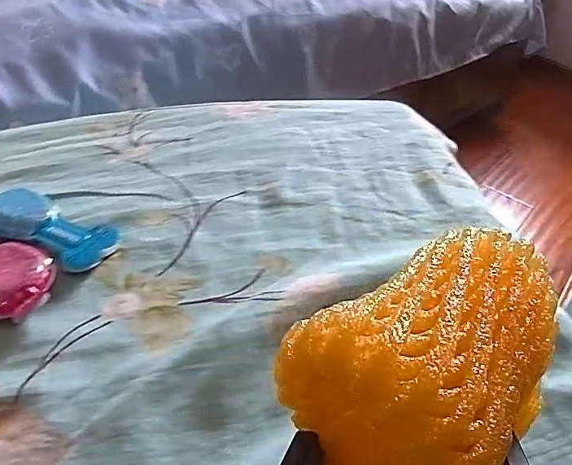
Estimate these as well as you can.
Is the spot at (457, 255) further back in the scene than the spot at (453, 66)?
No
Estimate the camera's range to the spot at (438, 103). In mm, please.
~1213 mm
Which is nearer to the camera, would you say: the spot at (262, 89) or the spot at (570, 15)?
The spot at (262, 89)
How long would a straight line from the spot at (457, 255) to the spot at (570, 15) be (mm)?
~2611 mm
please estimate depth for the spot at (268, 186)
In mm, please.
~302 mm
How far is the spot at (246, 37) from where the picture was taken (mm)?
~631 mm
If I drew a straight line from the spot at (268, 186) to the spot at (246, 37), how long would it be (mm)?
~404 mm
